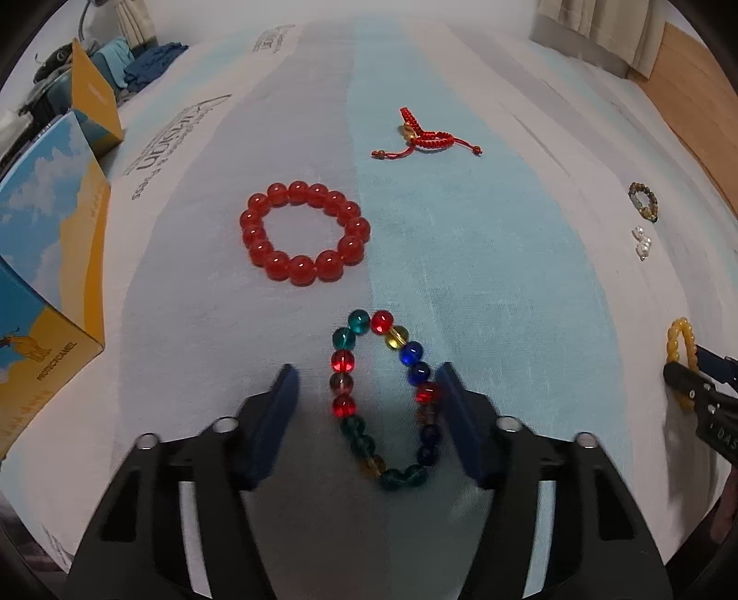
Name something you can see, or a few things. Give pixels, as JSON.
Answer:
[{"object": "multicoloured bead bracelet", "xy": [383, 401]}, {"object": "red cord bracelet", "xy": [425, 138]}, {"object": "red bead bracelet", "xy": [305, 235]}]

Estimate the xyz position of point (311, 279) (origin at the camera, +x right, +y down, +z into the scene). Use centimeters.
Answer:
(-2.7, -1.2, 13.7)

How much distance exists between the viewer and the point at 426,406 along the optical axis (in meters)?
0.11

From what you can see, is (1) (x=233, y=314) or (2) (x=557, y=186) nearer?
(1) (x=233, y=314)

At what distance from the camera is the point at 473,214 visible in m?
0.16

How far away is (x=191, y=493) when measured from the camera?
87mm

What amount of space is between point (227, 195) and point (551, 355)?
224 millimetres

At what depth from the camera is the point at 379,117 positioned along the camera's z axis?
23.0 cm

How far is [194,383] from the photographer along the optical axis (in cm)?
11.2

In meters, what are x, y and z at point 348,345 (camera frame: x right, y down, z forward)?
(-0.008, 0.018, 0.120)

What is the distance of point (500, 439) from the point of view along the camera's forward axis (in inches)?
2.69

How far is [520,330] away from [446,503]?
0.291ft

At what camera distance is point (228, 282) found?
0.451 feet

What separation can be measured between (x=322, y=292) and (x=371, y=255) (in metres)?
0.03

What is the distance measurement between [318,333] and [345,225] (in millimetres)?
64

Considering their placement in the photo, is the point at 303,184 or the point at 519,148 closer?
the point at 303,184

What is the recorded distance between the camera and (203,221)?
0.16 m

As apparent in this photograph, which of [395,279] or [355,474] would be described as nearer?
[355,474]
